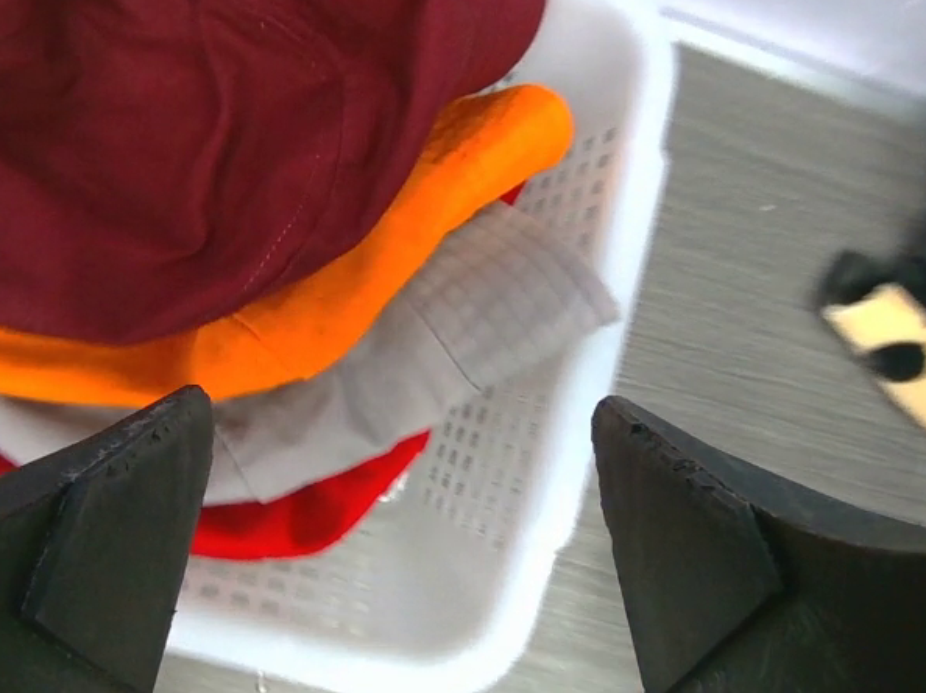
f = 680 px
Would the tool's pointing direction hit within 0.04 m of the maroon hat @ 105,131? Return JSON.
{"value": false}
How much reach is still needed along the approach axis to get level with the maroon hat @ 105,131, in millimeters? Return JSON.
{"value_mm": 96}
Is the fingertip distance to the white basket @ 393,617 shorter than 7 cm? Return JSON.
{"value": false}
